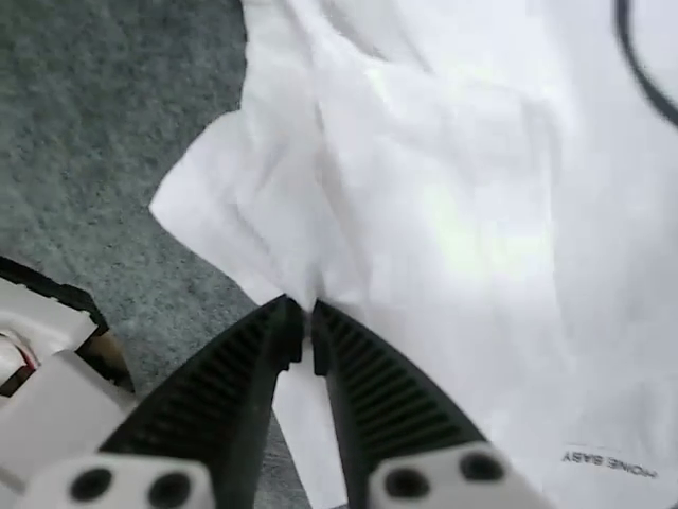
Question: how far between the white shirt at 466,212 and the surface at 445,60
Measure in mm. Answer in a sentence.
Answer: The segment joining the white shirt at 466,212 and the surface at 445,60 has a length of 41 mm.

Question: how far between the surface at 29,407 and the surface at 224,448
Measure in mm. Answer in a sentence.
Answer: The segment joining the surface at 29,407 and the surface at 224,448 has a length of 138 mm.

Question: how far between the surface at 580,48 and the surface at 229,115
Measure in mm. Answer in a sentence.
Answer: The segment joining the surface at 580,48 and the surface at 229,115 has a length of 91 mm.

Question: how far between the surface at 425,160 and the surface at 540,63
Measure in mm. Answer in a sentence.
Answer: The segment joining the surface at 425,160 and the surface at 540,63 has a length of 35 mm.

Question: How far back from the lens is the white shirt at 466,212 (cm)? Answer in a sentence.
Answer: The white shirt at 466,212 sits 13.5 cm from the camera.

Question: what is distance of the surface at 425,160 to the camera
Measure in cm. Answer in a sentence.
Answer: From the viewpoint of this photo, the surface at 425,160 is 13.1 cm away.

